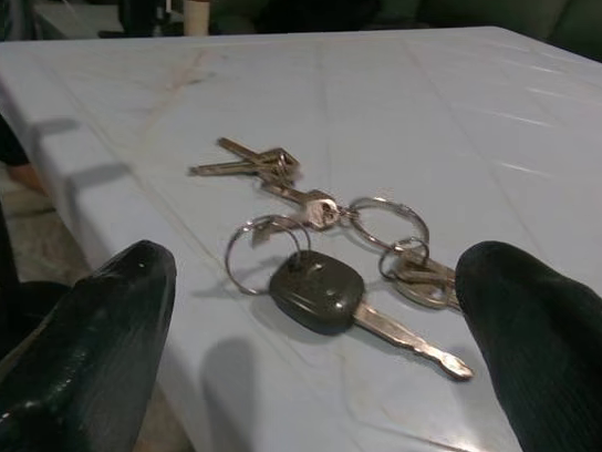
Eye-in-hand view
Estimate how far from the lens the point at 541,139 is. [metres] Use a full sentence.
The distance from the camera to the point at 541,139 is 0.347 metres.
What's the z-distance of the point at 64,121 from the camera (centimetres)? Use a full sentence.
The depth of the point at 64,121 is 24.2 centimetres.
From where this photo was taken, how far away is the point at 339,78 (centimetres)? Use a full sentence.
From the lens, the point at 339,78 is about 38.0 centimetres away.
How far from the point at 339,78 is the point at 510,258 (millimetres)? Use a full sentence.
The distance separating the point at 510,258 and the point at 339,78 is roughly 316 millimetres.
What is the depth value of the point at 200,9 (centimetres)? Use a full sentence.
From the lens, the point at 200,9 is about 126.7 centimetres away.
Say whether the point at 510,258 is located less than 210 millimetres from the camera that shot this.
yes
